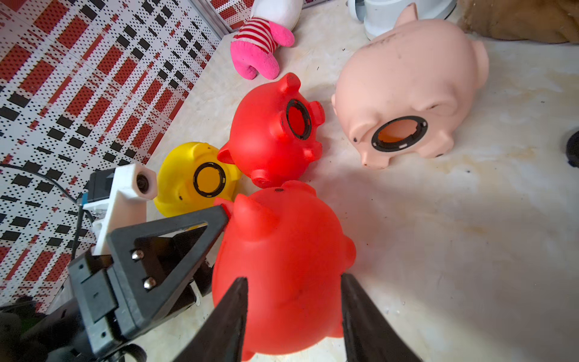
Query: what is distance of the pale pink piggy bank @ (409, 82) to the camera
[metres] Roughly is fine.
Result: The pale pink piggy bank @ (409, 82) has a depth from the camera of 0.15 metres.
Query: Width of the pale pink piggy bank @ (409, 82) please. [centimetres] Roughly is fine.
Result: The width of the pale pink piggy bank @ (409, 82) is 11 centimetres.
